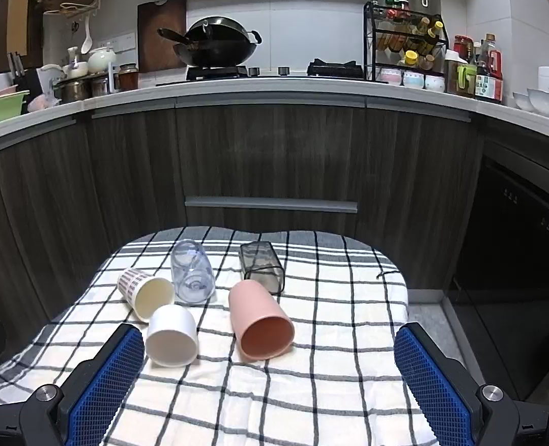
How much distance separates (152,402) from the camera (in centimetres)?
31.0

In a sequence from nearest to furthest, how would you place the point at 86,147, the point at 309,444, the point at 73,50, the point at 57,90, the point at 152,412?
the point at 309,444 < the point at 152,412 < the point at 86,147 < the point at 73,50 < the point at 57,90

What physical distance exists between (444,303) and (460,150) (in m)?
0.59

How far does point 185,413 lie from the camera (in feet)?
0.99

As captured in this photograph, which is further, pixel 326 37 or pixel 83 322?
pixel 326 37

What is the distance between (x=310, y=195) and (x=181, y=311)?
2.297 feet

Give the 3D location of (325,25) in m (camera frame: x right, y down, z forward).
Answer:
(0.240, -0.921, 1.239)

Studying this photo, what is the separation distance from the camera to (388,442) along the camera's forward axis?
10.27 inches

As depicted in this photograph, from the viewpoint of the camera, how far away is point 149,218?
1122mm

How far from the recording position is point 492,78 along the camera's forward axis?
0.77 metres

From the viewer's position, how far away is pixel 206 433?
27.9cm

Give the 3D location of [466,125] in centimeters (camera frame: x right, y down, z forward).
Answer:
(61.2, -31.7, 83.3)

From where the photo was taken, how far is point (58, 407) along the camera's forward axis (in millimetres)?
57

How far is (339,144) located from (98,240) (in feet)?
3.20

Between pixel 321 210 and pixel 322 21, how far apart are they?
920 millimetres

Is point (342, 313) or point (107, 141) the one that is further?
point (107, 141)

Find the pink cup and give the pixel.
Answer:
(260,321)

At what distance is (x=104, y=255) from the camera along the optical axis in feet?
3.83
